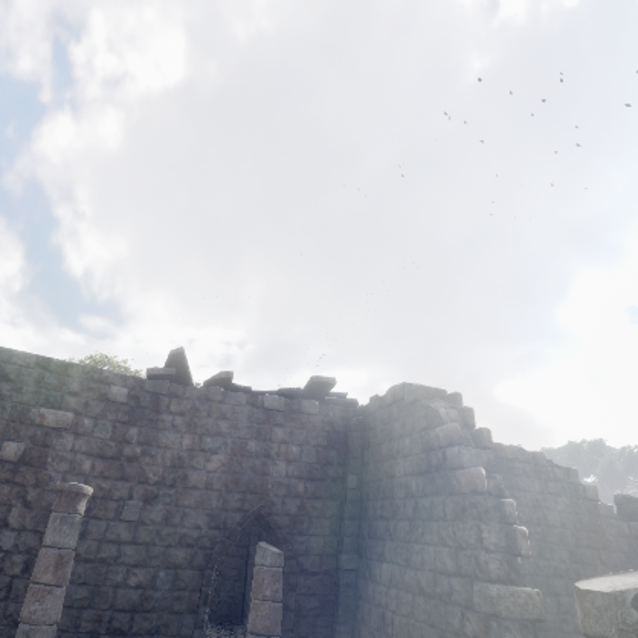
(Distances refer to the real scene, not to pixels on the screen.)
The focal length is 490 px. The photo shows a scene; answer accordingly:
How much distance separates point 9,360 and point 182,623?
6864 millimetres

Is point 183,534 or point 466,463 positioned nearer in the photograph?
point 466,463

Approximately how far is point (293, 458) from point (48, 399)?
5960 millimetres

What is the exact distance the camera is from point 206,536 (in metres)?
10.8

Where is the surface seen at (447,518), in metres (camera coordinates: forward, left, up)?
(8.52, -2.17, -3.47)

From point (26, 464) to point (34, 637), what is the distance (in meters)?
4.21

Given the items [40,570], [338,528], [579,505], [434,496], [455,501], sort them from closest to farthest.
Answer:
[40,570], [455,501], [434,496], [338,528], [579,505]

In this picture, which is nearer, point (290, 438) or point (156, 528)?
point (156, 528)

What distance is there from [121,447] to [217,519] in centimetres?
275

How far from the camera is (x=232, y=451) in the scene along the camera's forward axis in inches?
462

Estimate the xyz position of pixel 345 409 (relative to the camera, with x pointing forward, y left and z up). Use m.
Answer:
(13.30, -0.67, -2.54)

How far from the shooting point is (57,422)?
34.3 feet

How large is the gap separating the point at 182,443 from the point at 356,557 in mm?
4848

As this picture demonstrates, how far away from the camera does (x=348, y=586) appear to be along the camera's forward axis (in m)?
11.1

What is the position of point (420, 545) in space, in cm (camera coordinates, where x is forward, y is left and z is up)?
(910, -183, -422)

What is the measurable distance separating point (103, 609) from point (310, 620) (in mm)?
4462

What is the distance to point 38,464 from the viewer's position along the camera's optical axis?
10.1 meters

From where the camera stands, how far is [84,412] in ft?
35.6

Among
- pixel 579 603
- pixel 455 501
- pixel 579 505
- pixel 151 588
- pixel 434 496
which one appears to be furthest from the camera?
pixel 579 505

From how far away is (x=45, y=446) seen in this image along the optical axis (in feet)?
33.7

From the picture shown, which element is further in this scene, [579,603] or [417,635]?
[417,635]

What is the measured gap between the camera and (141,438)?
11099 millimetres

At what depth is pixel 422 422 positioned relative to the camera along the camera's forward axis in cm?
1004
